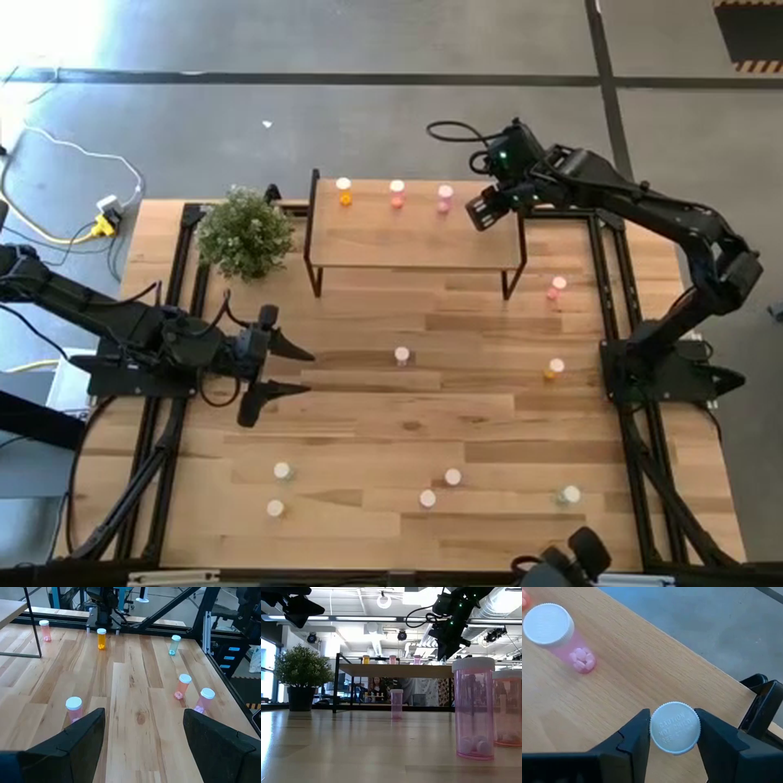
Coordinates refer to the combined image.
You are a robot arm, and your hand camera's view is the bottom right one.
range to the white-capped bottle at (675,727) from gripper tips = 0.019 meters
